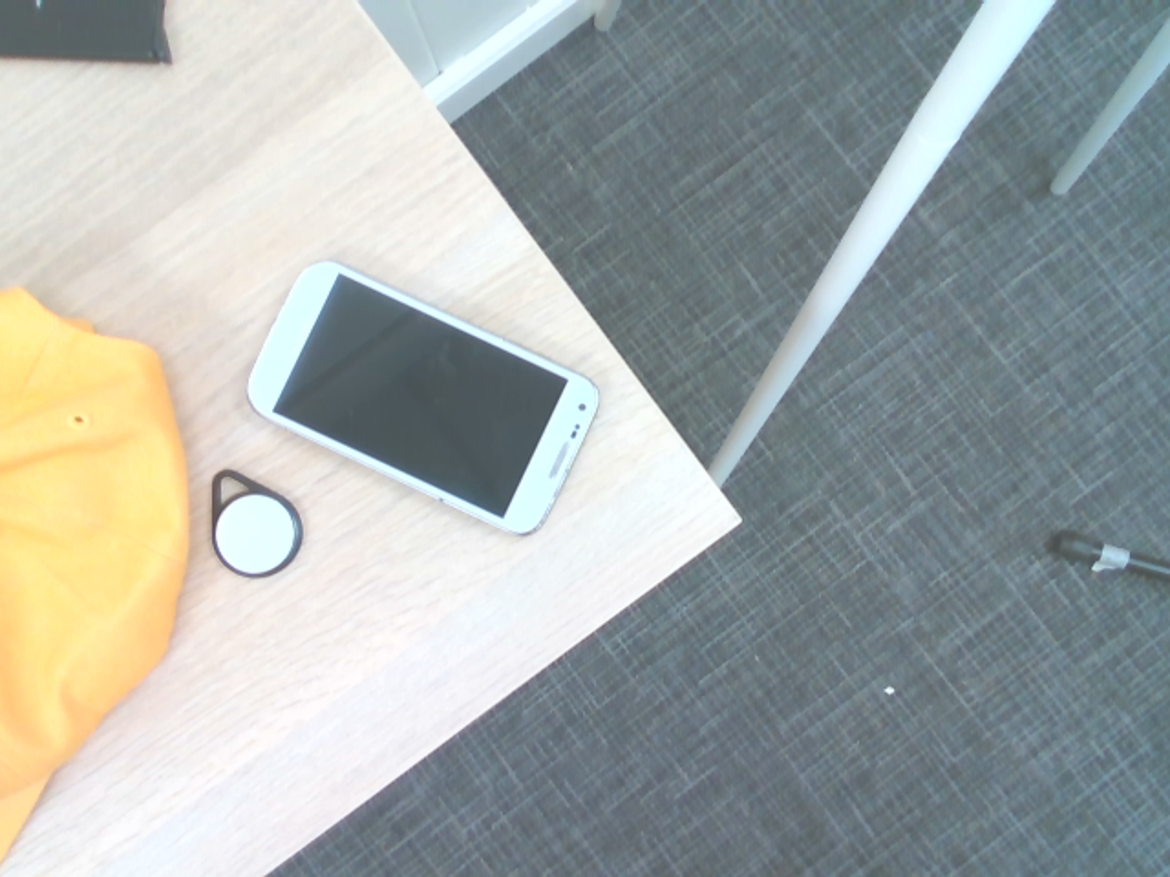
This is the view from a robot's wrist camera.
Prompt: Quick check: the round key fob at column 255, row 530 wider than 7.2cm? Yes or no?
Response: no

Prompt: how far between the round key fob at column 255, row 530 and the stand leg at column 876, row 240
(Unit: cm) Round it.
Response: 34

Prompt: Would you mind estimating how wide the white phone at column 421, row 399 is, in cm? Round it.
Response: 7

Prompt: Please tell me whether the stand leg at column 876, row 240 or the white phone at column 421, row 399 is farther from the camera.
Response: stand leg

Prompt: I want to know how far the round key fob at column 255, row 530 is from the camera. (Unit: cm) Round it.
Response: 45

